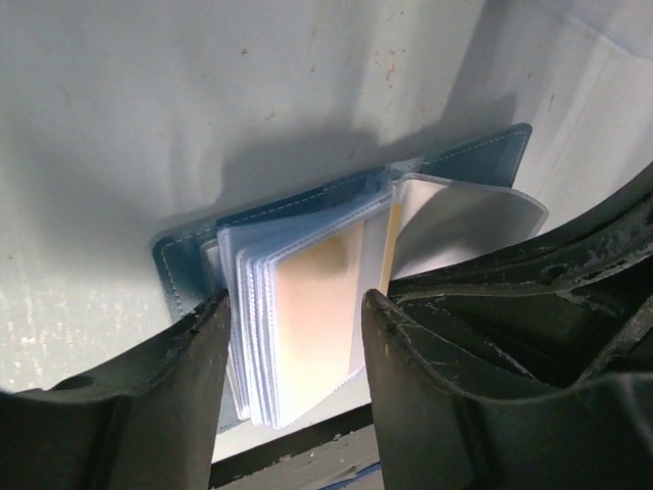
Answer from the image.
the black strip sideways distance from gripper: left: 1.9cm
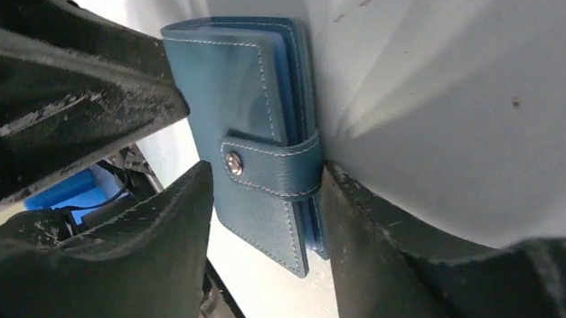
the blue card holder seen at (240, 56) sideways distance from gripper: left: 0.9cm
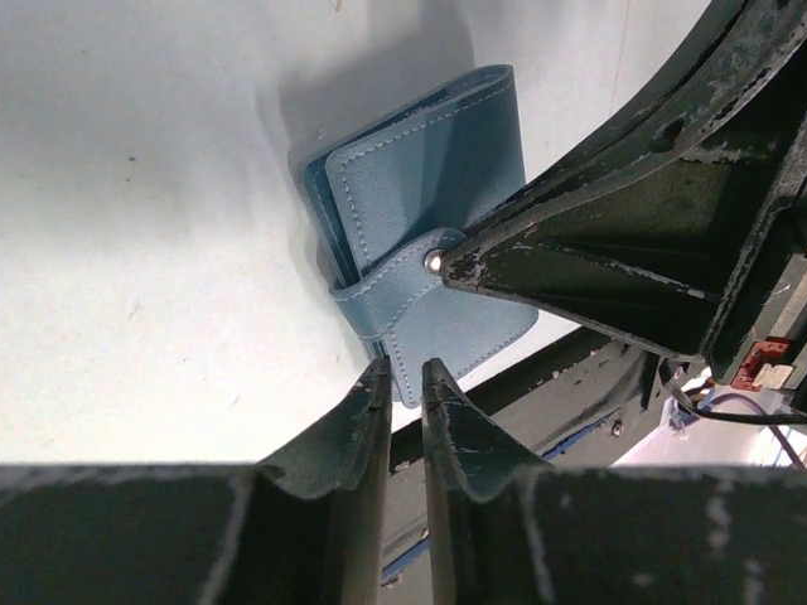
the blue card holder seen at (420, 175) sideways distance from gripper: right: 0.5cm
